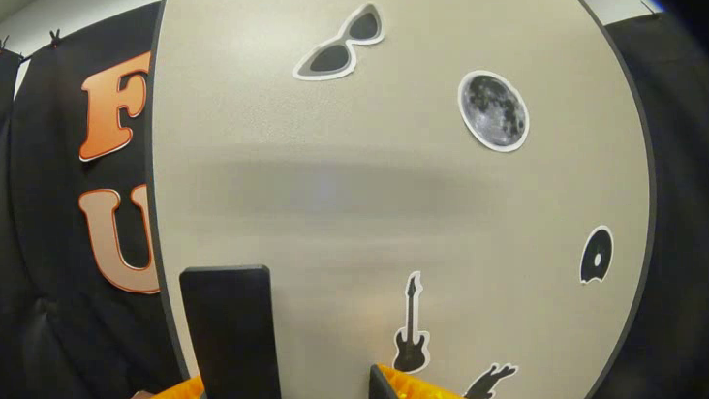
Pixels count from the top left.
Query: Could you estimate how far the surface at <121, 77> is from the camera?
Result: 59.2cm
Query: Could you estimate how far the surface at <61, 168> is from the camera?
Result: 57.3cm
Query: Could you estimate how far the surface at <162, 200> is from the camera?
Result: 11.7cm
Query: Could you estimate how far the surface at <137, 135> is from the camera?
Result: 59.7cm
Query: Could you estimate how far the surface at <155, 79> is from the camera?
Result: 11.7cm
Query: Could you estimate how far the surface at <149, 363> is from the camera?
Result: 61.0cm
